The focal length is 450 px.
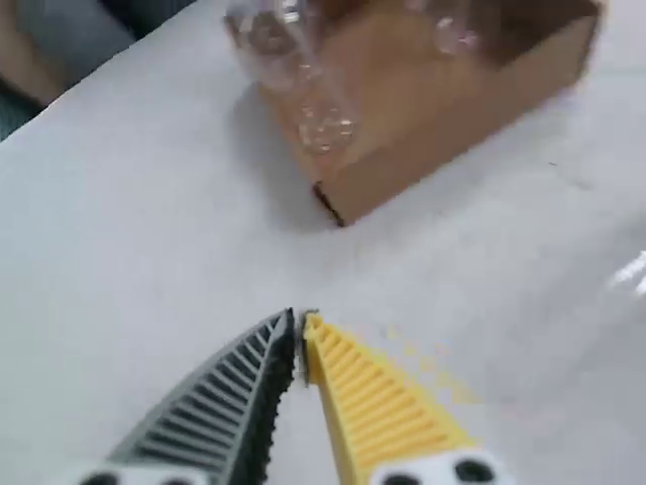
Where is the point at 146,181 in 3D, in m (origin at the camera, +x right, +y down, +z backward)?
(-0.145, -0.051, -0.369)

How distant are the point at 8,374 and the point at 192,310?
16.0 centimetres

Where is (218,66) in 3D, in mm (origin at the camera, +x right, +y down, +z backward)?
(-94, -156, -401)

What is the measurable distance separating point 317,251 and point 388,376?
19.0 cm

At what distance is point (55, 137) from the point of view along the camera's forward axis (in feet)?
1.439

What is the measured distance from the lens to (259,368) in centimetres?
10.6

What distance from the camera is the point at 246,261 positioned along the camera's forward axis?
308mm

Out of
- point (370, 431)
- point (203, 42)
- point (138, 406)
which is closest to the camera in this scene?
point (370, 431)

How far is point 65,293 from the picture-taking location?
13.81 inches

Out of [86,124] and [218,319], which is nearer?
[218,319]

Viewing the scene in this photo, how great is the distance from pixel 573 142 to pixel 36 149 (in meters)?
0.460

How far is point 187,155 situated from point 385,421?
0.320 meters

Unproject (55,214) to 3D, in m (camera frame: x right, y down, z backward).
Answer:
(-0.232, -0.025, -0.392)

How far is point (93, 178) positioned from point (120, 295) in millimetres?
125

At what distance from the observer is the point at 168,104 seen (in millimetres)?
401

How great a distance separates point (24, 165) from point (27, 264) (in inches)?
4.54

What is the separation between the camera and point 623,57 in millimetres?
269

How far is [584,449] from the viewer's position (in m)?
0.205

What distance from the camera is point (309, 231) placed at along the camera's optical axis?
0.984 ft

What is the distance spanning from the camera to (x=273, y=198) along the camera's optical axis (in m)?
0.320

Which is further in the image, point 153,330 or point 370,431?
point 153,330

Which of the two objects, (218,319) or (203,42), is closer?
(218,319)

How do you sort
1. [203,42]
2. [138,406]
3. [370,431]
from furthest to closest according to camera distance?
[203,42]
[138,406]
[370,431]
